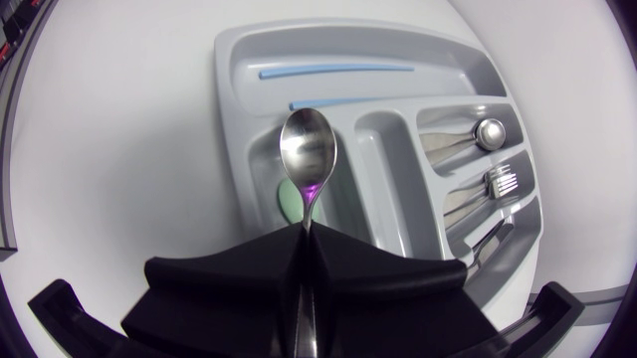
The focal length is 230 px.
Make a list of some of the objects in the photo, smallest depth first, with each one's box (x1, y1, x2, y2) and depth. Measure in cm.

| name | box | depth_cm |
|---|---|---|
| light green plastic object | [278, 178, 322, 224] | 14.6 |
| gray cutlery tray | [215, 19, 542, 265] | 16.2 |
| blue chopstick | [289, 97, 380, 110] | 17.0 |
| blue chopstick | [259, 64, 415, 80] | 17.1 |
| silver fork | [444, 165, 518, 228] | 21.3 |

